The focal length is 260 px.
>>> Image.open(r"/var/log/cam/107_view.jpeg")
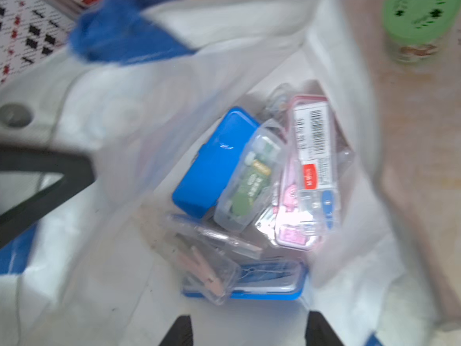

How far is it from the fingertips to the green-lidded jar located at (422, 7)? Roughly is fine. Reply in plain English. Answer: Right now, the green-lidded jar located at (422, 7) is 32 centimetres from the gripper tips.
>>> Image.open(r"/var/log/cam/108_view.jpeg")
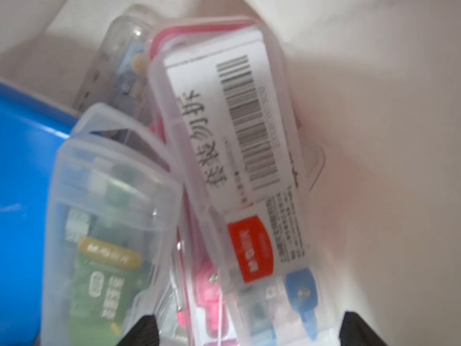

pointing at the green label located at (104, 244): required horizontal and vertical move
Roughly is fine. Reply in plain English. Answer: To face the green label located at (104, 244) head-on, the hand should translate 6 centimetres to the left and 2 centimetres up.
